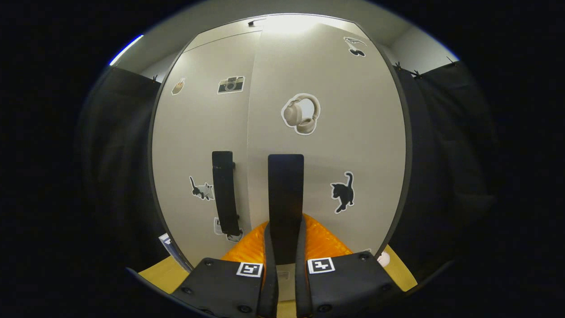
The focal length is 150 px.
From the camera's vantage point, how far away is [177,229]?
7.97 inches

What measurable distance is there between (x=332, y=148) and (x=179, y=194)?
0.263m

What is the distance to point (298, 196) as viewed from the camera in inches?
5.23

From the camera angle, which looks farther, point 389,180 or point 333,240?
point 389,180

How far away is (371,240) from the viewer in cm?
19.0

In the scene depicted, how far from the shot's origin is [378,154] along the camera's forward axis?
0.183 m

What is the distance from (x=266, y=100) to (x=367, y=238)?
0.306 metres

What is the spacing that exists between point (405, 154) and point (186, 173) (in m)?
0.367

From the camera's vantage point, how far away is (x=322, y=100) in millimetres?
177

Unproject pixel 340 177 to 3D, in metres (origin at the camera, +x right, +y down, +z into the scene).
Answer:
(0.079, 0.028, 0.184)

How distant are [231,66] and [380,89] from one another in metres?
0.257

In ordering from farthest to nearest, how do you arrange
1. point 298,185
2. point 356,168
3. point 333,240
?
point 356,168 → point 298,185 → point 333,240

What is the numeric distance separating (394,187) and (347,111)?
161 mm

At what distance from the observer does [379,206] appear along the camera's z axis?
18.7 cm

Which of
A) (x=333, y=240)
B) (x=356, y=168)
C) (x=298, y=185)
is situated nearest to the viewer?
(x=333, y=240)

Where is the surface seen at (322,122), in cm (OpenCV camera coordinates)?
(5.3, -5.5, 17.8)

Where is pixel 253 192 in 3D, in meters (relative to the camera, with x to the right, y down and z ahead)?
(-0.037, 0.048, 0.176)

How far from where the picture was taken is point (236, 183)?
18.9cm

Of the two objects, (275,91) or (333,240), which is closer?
(333,240)

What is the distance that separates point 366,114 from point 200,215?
0.323 meters

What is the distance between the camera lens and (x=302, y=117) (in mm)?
178

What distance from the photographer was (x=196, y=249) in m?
0.202
